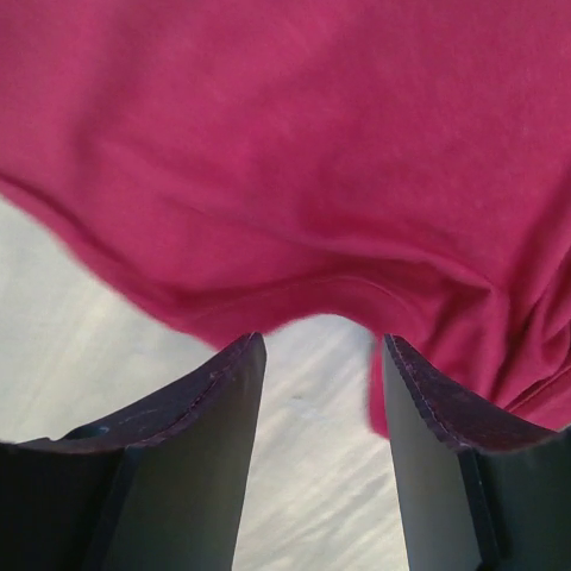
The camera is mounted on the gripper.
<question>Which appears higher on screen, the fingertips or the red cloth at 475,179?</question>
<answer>the red cloth at 475,179</answer>
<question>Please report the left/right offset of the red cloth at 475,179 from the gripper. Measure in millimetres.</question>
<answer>61mm right</answer>
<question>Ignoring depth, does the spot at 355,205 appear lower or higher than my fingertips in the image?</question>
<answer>higher</answer>
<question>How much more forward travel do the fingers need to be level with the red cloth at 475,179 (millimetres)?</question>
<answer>72mm</answer>
